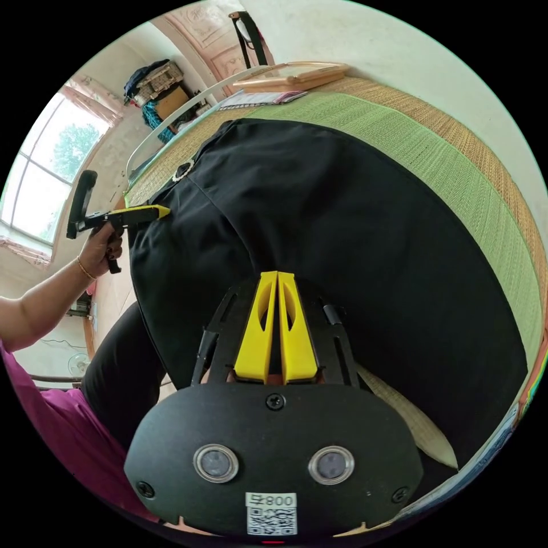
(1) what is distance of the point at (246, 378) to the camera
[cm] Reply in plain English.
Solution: Relative to the camera, the point at (246, 378) sits at a depth of 5.8 cm.
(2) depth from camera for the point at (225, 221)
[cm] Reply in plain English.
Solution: Relative to the camera, the point at (225, 221) sits at a depth of 23.7 cm.
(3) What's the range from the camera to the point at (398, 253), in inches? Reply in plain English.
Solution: The camera is separated from the point at (398, 253) by 6.7 in.
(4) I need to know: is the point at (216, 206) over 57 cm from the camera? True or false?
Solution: false
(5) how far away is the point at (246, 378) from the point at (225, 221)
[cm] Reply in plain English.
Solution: Between the point at (225, 221) and the point at (246, 378), the distance is 23.3 cm.
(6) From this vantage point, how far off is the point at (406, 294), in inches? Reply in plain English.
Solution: The point at (406, 294) is at a depth of 6.3 in.
